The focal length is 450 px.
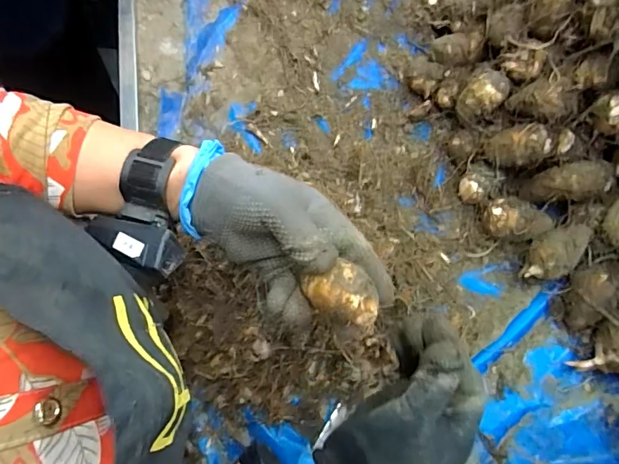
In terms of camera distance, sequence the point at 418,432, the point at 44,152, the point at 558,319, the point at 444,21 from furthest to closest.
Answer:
1. the point at 444,21
2. the point at 558,319
3. the point at 44,152
4. the point at 418,432

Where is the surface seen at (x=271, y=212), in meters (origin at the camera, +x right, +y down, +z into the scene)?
(-0.025, -0.012, 0.290)

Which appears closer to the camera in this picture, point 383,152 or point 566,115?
point 566,115

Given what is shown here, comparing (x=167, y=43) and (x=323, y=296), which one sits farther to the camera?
(x=167, y=43)

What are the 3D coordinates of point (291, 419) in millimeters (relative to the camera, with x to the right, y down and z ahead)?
(-17, 179, 431)

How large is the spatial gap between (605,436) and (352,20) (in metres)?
0.54

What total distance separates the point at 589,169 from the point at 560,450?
277 millimetres

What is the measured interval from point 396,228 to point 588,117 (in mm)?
211

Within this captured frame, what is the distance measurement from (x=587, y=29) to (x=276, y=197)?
0.34m

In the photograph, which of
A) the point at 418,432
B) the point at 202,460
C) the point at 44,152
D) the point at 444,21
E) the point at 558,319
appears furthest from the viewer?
the point at 444,21

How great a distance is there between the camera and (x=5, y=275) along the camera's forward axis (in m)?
0.20

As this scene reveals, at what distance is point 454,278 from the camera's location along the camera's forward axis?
48.2 cm

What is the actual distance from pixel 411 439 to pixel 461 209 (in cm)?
29.9

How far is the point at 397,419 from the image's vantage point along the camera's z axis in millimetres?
277

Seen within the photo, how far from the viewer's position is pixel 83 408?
9.11 inches

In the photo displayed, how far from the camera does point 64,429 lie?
21.8 cm

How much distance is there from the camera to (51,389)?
0.714 feet

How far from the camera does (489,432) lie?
434mm

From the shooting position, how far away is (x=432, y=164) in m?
0.52

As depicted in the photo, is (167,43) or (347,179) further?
(167,43)

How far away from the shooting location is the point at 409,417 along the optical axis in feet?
0.90

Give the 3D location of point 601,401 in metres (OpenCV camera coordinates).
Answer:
(0.291, 0.169, 0.454)

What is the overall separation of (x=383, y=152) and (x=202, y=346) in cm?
28.8
